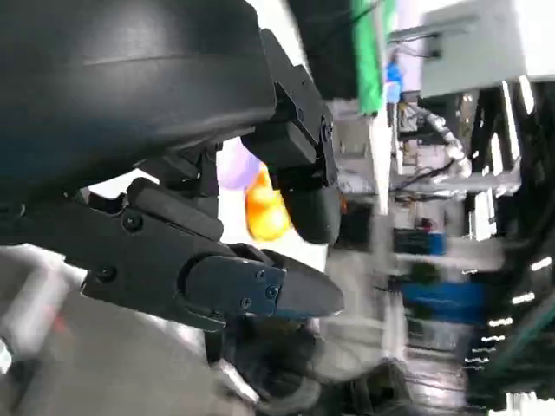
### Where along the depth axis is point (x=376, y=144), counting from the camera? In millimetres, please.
1241 millimetres

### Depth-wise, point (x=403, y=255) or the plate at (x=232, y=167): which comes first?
The plate at (x=232, y=167)

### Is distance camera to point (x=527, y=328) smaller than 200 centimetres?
No

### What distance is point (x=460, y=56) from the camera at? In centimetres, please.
135.2 centimetres

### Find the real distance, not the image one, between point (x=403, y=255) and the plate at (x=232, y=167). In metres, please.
4.689 metres

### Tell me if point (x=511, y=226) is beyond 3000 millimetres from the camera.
Yes

